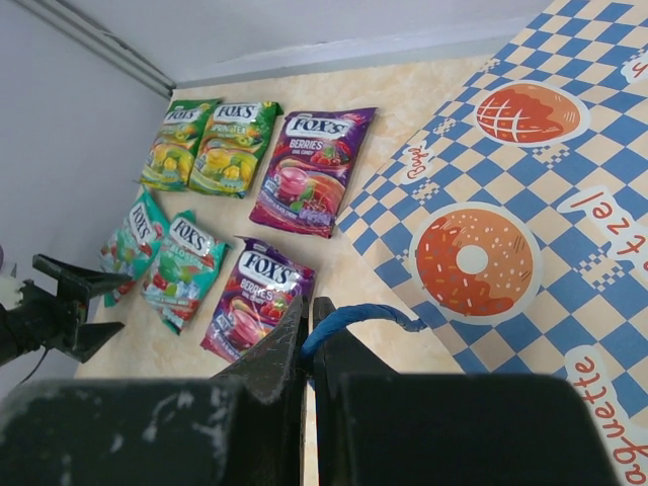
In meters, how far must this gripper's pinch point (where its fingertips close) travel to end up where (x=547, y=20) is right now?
0.202

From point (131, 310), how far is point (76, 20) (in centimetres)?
48.0

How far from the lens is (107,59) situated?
0.698 metres

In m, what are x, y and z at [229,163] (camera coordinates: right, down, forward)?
(-0.132, -0.116, 0.557)

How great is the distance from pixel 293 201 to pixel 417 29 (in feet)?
0.824

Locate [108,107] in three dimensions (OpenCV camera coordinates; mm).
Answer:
(-392, -253, 716)

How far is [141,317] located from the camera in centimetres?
61.9

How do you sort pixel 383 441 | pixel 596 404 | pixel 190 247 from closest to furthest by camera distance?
pixel 383 441, pixel 596 404, pixel 190 247

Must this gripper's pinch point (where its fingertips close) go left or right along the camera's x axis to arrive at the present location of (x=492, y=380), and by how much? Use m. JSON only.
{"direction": "right", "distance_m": 0.018}

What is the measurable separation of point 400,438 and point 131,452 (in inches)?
0.81

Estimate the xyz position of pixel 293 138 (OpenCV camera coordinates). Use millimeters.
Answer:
(-38, -135, 495)

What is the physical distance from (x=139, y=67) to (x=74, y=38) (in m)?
0.107

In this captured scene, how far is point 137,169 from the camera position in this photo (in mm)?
774

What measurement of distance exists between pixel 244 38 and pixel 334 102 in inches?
7.85

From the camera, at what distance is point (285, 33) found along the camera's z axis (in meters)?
0.554

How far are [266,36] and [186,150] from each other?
0.208 m

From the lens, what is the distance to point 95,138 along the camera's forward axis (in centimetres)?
70.7

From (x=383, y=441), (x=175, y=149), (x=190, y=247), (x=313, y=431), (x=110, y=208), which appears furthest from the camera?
(x=110, y=208)

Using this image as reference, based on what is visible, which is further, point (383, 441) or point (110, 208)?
point (110, 208)

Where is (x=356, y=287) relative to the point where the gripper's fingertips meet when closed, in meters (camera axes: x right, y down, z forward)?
(0.039, 0.024, 0.279)

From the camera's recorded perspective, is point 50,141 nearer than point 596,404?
No

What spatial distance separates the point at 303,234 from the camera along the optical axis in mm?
476

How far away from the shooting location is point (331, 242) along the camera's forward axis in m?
0.461

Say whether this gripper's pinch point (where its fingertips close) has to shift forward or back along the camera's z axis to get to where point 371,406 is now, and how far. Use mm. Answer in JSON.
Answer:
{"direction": "back", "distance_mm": 116}

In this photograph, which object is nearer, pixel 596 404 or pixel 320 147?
pixel 596 404

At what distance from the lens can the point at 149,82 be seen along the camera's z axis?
75.4 centimetres

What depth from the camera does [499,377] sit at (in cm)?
3.4
